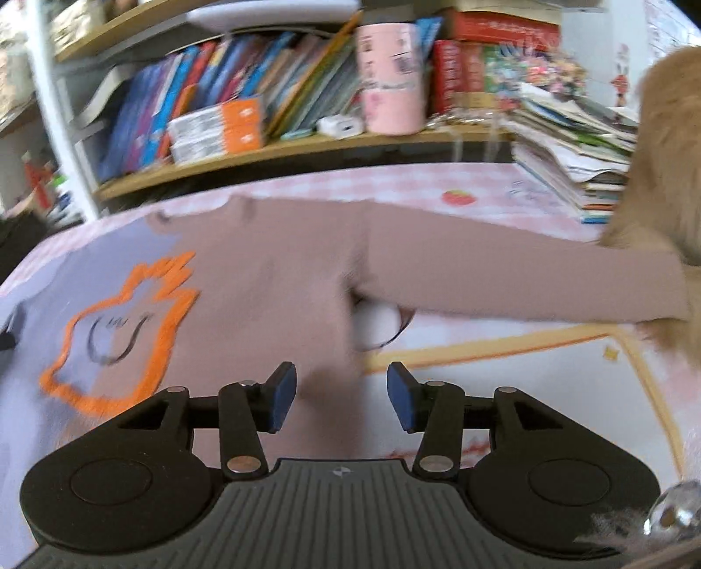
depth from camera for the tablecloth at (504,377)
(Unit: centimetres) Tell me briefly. I'd say 16.4 cm.
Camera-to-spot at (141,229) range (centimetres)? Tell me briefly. Around 34.2 cm.
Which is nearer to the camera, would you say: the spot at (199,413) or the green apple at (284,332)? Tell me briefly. I can't find the green apple in this picture.
